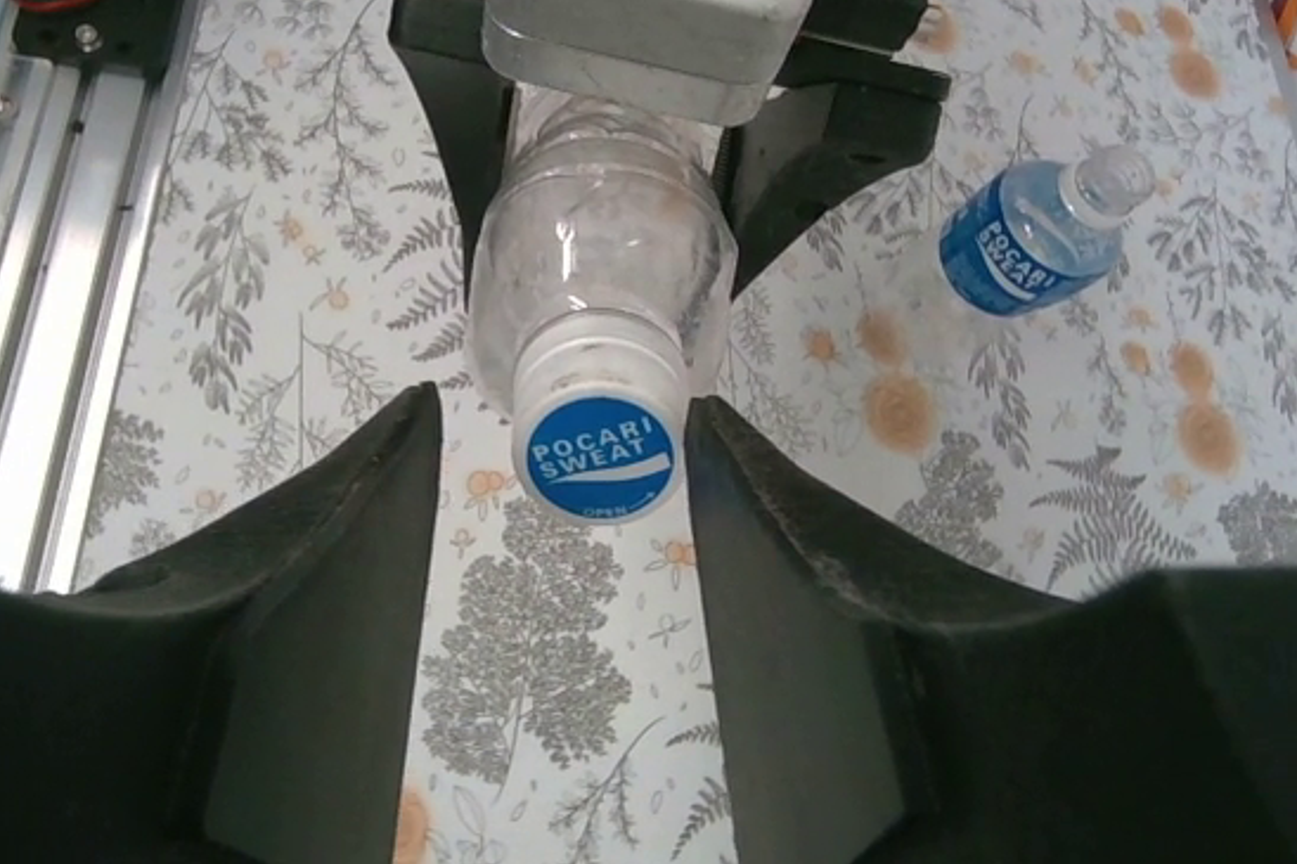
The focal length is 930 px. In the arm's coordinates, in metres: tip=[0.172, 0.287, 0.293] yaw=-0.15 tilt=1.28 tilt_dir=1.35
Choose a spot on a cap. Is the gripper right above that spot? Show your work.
Cap: at (599, 450)
Where the gripper would land: (560, 417)
Offset right in the picture ~ 0.008 m
Offset up in the picture ~ -0.004 m
Picture right, in the arm's axes = (cos(yaw), sin(yaw)) = (cos(-0.15), sin(-0.15)) = (0.989, -0.149)
Picture up, in the arm's axes = (-sin(yaw), cos(yaw)) = (0.149, 0.989)
Move = offset right * picture right + offset up * picture up = 0.008 * (0.989, -0.149) + (-0.004) * (0.149, 0.989) = (0.007, -0.005) m
Goal = tip + move = (0.172, 0.287) + (0.007, -0.005) = (0.179, 0.282) m
Distance to move = sqrt(0.007**2 + (-0.005)**2) = 0.009 m
Lined up (within 0.02 m)? 0.009 < 0.02, so yes
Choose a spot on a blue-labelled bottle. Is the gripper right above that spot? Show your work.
Blue-labelled bottle: at (1030, 242)
Where the gripper would land: (560, 417)
Offset right in the picture ~ 0.240 m
Offset up in the picture ~ 0.135 m
Picture right, in the arm's axes = (cos(yaw), sin(yaw)) = (cos(-0.15), sin(-0.15)) = (0.989, -0.149)
Picture up, in the arm's axes = (-sin(yaw), cos(yaw)) = (0.149, 0.989)
Move = offset right * picture right + offset up * picture up = 0.240 * (0.989, -0.149) + 0.135 * (0.149, 0.989) = (0.257, 0.098) m
Goal = tip + move = (0.172, 0.287) + (0.257, 0.098) = (0.429, 0.385) m
Distance to move = sqrt(0.257**2 + 0.098**2) = 0.275 m
Lined up (within 0.02 m)? 0.275 >= 0.02, so no
